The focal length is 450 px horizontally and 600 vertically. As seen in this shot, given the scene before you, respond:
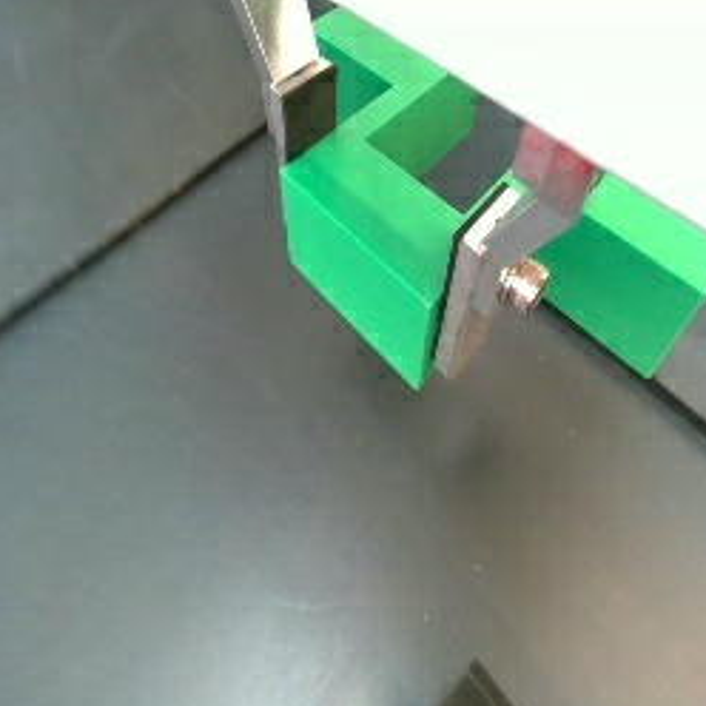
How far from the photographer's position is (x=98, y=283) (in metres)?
0.277

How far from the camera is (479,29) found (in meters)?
0.071

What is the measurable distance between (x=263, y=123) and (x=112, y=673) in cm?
27.8

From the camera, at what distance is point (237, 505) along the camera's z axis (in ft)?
0.690

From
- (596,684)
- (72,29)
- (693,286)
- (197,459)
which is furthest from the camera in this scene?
(72,29)

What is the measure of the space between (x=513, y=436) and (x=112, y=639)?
0.195 metres

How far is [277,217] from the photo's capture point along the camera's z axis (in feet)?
0.974

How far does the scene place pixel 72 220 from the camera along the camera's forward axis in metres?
0.274

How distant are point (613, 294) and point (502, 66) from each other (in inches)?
4.05

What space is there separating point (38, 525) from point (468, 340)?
0.210 meters

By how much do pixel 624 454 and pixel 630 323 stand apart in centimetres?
8.8

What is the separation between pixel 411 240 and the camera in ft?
0.448

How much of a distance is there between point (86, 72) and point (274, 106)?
0.199 meters

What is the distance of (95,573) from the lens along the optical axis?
0.199 meters

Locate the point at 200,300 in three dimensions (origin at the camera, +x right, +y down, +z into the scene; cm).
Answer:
(-9.2, -2.4, 26.7)

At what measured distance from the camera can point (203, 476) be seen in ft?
0.713

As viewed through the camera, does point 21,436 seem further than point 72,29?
No

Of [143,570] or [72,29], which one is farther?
[72,29]

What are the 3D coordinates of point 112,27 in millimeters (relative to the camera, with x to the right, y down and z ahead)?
(-151, -154, 277)

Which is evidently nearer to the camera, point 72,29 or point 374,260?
point 374,260

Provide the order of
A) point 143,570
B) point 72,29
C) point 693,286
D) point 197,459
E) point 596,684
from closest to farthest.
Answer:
point 693,286, point 596,684, point 143,570, point 197,459, point 72,29

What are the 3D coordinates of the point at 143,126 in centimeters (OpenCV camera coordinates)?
(-13.8, -11.2, 29.1)

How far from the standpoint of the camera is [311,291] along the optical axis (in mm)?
267
